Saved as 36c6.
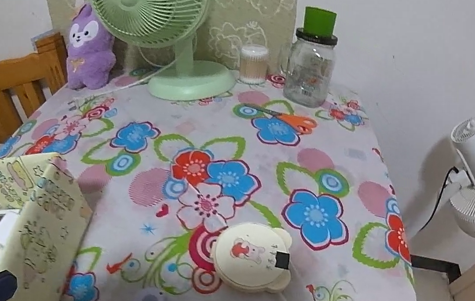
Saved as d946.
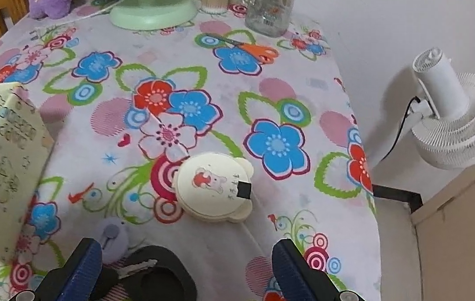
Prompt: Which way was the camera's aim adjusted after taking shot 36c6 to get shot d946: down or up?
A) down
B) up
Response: A

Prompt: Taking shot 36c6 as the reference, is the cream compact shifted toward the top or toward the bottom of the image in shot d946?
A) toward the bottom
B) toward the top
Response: B

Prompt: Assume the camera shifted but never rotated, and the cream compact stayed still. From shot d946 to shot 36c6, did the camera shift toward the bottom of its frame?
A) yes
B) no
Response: B

